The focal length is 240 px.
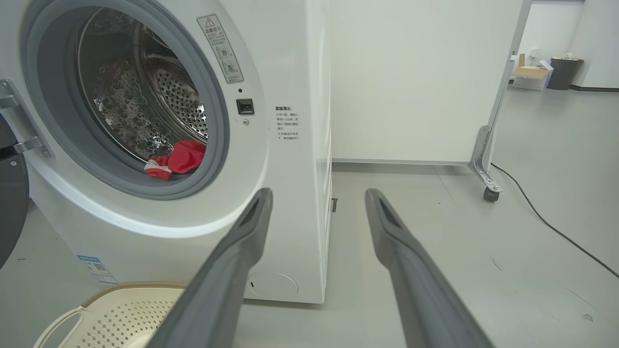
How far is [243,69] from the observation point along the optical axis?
0.287 meters

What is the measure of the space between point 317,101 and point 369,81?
0.585 metres

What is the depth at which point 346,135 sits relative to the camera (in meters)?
0.933

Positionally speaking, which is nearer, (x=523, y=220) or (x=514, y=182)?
(x=523, y=220)

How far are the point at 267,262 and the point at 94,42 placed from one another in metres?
0.516

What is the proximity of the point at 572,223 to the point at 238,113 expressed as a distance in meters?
1.022

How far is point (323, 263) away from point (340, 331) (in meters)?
0.149

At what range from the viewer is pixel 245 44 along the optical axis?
25.9 centimetres

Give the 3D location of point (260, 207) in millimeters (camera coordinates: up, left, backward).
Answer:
(-13, 18, -89)

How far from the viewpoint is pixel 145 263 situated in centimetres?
49.0

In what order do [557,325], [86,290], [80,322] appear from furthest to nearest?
[86,290]
[557,325]
[80,322]

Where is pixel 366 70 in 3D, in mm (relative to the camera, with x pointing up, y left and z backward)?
(339, -192, -794)

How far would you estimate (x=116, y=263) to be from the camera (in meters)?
0.504

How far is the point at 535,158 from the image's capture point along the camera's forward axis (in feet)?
3.455

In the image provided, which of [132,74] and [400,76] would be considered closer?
[132,74]

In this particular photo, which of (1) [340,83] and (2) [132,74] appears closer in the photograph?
(2) [132,74]

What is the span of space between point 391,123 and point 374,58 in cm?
23.7

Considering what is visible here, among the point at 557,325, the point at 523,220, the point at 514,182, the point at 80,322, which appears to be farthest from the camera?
the point at 514,182

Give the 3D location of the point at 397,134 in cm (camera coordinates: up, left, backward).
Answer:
(14.3, -33.6, -90.2)

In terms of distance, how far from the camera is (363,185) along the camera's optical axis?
93.5 centimetres

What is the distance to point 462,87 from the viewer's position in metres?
0.780

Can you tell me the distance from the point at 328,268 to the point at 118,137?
0.558 meters

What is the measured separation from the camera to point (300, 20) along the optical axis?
0.796 feet
